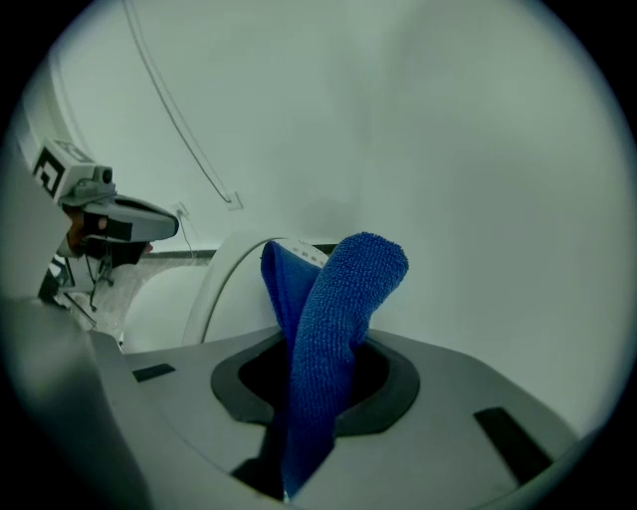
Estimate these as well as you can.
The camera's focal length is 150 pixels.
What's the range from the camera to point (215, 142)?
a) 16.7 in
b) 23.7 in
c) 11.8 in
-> a)
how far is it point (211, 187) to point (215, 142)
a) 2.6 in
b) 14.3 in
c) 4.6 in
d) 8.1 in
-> d)
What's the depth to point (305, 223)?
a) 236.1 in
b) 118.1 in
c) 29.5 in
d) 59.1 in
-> c)
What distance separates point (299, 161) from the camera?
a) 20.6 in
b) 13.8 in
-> a)
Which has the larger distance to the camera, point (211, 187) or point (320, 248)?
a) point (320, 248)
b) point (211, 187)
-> a)
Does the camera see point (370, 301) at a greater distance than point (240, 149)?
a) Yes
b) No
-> b)
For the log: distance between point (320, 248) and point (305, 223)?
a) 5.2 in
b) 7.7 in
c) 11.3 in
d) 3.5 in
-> b)
